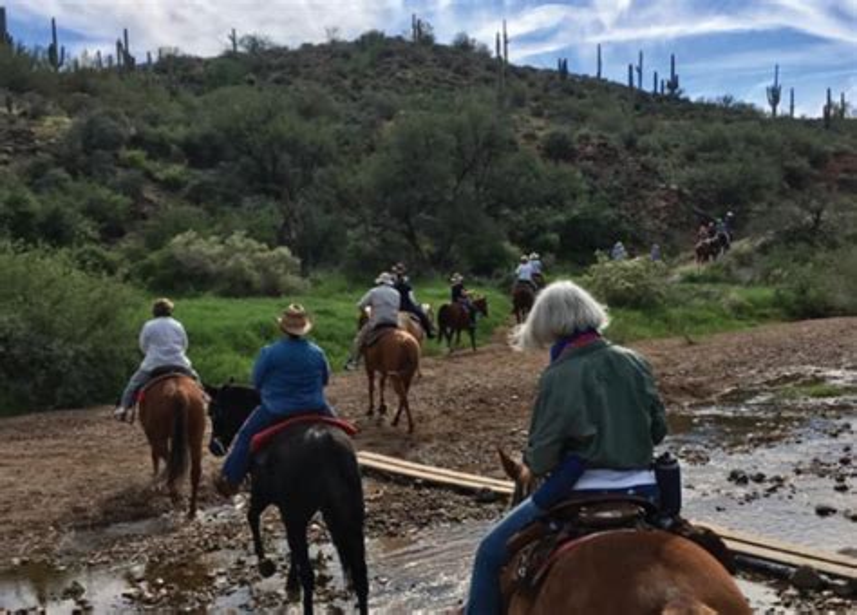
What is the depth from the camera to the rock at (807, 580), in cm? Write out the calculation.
Edge pixels: (789, 580), (824, 580)
Real size across the line of sight ≈ 28.8 cm
Apparent size = 824 − 789 = 35 px
Focal length ≈ 1040 px
Distance from the camera = focal length × real size / apparent size = 1040 × 28.8 / 35 = 855.8 cm
